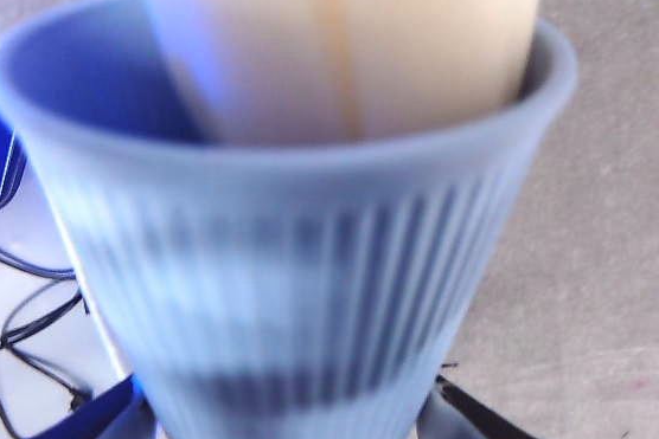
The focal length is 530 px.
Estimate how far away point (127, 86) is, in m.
0.099
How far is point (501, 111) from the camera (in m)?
0.083
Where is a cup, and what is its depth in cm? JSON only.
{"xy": [292, 316], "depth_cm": 7.7}
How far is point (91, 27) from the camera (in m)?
0.093
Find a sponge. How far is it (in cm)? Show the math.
Position in the image: (375, 60)
Opposite edges: (170, 70), (523, 70)
Span in the image = 523 - 170 = 353 px
Real span ~ 6.4 cm
Depth = focal length * real span / span in the image = 530 * 6.4 / 353 = 9.6 cm
